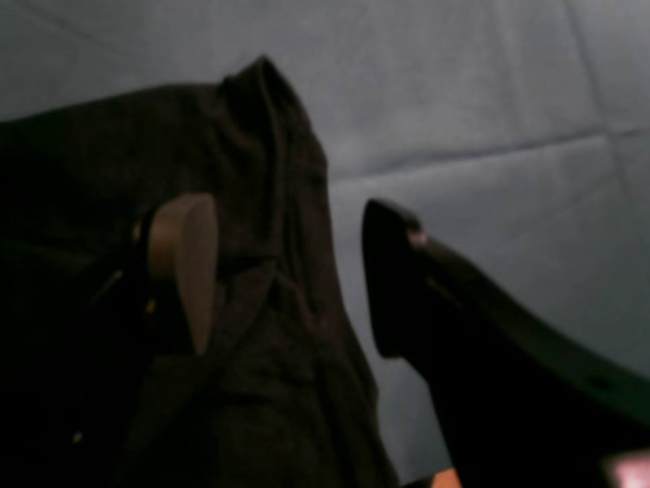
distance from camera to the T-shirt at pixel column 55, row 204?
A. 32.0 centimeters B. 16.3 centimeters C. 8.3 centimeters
B.
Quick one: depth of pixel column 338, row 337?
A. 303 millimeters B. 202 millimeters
B.
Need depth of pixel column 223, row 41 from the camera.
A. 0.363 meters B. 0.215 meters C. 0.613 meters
B.
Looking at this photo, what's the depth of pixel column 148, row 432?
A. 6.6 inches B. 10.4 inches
A.
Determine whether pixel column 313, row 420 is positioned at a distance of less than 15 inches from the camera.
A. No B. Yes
B.
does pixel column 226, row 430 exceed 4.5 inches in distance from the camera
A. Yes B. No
A.
